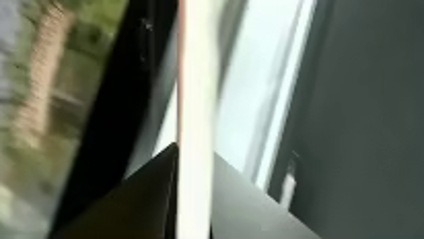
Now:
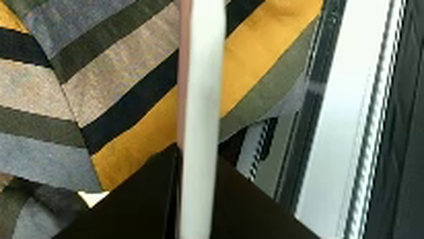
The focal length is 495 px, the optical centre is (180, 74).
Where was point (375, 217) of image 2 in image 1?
[322, 4]
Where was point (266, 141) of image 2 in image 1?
out of view
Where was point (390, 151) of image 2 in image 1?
out of view
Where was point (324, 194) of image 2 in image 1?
out of view
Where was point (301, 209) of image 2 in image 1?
[255, 1]
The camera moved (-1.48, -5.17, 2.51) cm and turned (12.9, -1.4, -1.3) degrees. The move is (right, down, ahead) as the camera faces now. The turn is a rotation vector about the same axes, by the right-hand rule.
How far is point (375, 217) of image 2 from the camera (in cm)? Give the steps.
Same point in image 1: (322, 4)
Lens distortion: small
Corrected for the turn = (322, 4) rotated by (-12.9, 1.4, 1.3) degrees = (335, 119)
Disparity in y = 119 − 217 = -98 px
Pixels from centre = 119 − 74 = 45 px
Depth = (focal length × move down − pixels from centre × move ahead) ÷ disparity = (495 × (-5.17) − 45 × 2.51) ÷ (-98) = (-2559.15 − 112.95) ÷ (-98) = -2672.1 ÷ (-98) = 27.3 cm
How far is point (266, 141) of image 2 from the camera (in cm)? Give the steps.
Same point in image 1: out of view, so can't triangulate
Depth ≈ 29.5 cm
